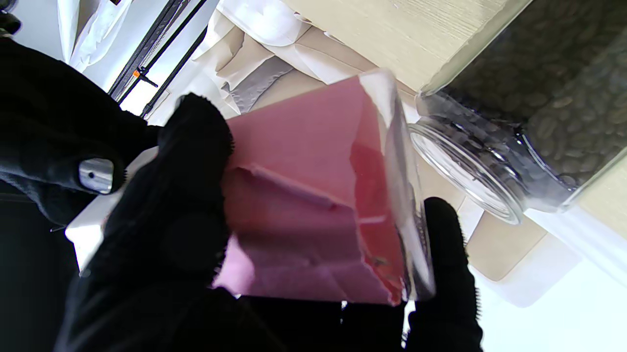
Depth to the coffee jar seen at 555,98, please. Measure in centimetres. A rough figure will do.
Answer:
13
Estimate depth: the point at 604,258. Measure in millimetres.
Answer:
371
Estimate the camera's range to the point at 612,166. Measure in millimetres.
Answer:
129
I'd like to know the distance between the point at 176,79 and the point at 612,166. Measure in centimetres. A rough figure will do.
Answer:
125
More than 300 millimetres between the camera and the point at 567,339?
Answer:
yes
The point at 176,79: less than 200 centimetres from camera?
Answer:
yes
